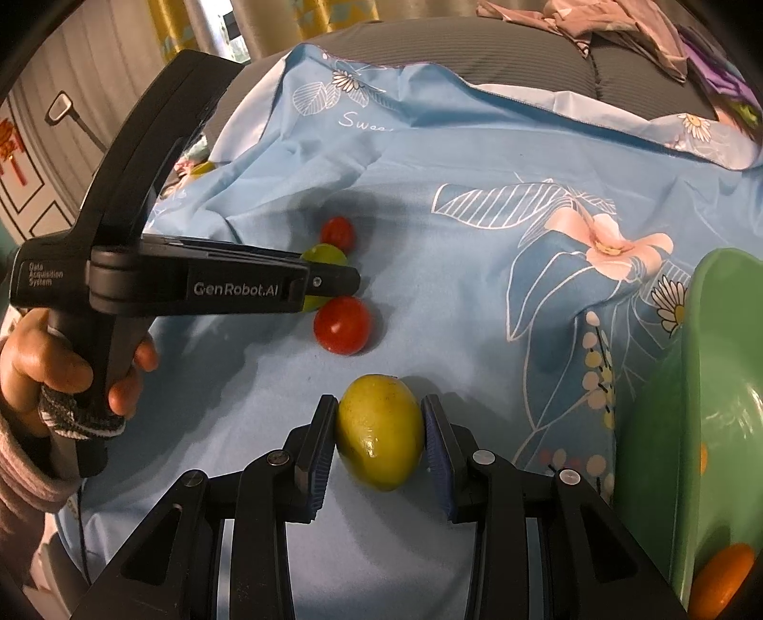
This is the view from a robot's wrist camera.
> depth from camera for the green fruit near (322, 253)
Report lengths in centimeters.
The camera is separated from the green fruit near (322, 253) by 17.8 centimeters.
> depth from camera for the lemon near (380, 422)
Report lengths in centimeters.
The camera is separated from the lemon near (380, 422) by 9.8 centimeters.
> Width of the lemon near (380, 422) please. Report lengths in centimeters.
The real-world width of the lemon near (380, 422) is close to 3.3 centimeters.
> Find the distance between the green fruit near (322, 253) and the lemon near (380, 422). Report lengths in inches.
The distance separating the green fruit near (322, 253) and the lemon near (380, 422) is roughly 4.7 inches.
